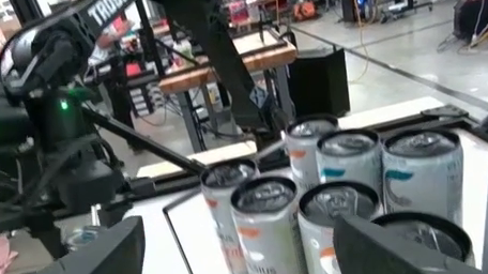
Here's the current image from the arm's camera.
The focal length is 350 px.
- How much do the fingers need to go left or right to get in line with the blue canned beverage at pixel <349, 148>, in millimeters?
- right 112 millimeters
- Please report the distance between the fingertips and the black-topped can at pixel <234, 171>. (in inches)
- 8.4 inches
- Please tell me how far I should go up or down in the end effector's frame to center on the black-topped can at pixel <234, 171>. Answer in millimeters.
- down 55 millimeters
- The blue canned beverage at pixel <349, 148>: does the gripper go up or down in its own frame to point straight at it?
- down
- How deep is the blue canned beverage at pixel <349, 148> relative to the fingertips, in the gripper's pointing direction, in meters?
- 0.191 meters
